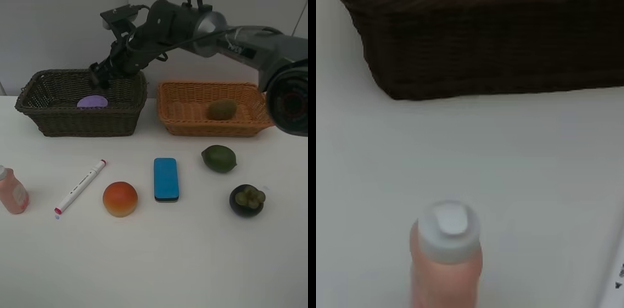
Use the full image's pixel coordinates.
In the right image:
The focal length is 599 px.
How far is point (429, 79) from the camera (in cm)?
47.1
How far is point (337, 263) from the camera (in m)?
0.409
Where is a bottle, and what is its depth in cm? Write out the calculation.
Position in the image: (444, 295)
Endpoints: (411, 288), (478, 289)
Size in pixels = sqrt((478 - 411)**2 + (289 - 288)**2) = 67 px
Physical size ~ 3.4 cm
Distance from the camera = focal length * physical size / size in pixels = 599 * 3.4 / 67 = 30.4 cm
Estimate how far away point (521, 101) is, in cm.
50.2
